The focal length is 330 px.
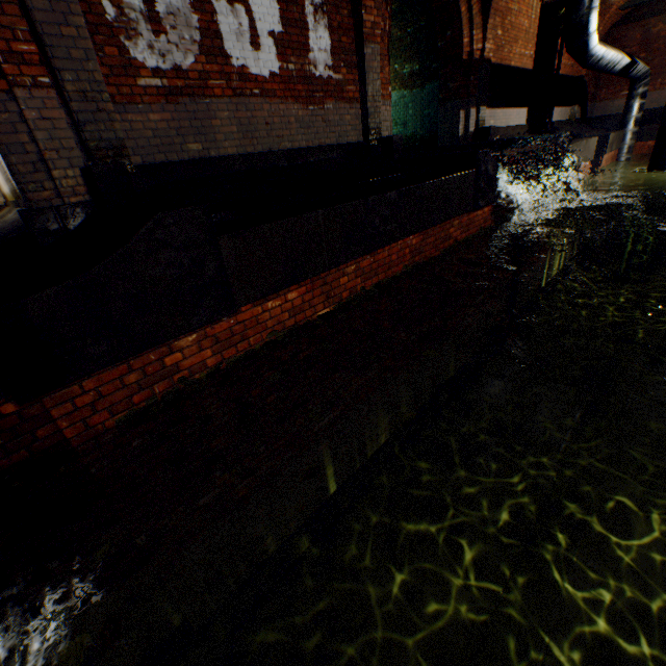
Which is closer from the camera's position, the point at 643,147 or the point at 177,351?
the point at 177,351

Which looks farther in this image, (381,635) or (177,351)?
(381,635)

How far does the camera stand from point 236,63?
482cm

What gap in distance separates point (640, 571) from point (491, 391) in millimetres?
3637

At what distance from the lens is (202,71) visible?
454 cm

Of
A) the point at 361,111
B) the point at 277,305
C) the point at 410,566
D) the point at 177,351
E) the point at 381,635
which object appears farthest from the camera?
the point at 361,111

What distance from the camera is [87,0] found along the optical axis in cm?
360

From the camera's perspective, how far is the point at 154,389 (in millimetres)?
2916

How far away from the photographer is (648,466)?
6.10m

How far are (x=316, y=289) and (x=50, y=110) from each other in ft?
11.1

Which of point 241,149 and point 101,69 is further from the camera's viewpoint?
point 241,149

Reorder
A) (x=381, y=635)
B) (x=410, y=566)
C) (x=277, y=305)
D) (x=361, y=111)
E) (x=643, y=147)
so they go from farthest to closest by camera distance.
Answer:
(x=643, y=147) > (x=361, y=111) > (x=410, y=566) > (x=381, y=635) > (x=277, y=305)

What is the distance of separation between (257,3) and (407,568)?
334 inches

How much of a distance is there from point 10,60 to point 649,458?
429 inches

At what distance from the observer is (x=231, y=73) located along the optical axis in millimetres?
4801

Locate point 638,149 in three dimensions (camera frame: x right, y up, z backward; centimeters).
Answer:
(1498, 901, -1633)

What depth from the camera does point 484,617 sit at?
14.4ft

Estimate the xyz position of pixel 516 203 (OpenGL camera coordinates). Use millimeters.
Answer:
(4598, 3243, -8336)

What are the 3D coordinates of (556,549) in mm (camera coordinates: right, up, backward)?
(3409, -3314, -5086)

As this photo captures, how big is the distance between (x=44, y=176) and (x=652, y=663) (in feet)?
30.1

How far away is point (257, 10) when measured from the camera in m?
4.84

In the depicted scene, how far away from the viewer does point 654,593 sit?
4.62 meters

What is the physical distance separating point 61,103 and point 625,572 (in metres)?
9.50
